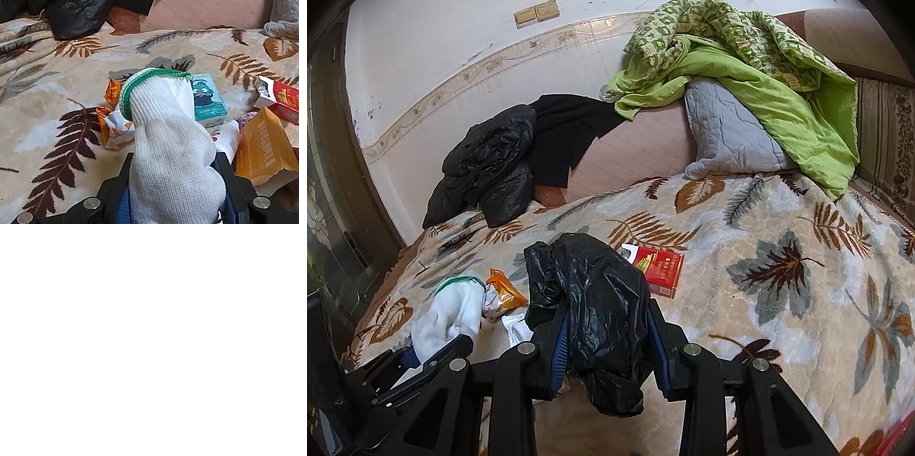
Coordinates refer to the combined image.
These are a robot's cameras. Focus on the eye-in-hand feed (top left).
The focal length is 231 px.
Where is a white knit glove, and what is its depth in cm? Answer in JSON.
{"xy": [171, 149], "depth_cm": 8.9}
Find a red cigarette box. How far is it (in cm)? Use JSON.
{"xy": [286, 103], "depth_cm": 29.0}
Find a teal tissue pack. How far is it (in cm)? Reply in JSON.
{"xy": [208, 105], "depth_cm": 26.8}
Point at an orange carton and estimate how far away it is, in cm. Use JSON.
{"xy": [264, 149], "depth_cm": 18.6}
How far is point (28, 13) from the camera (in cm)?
46.5
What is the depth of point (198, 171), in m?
0.086
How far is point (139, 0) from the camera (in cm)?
54.5
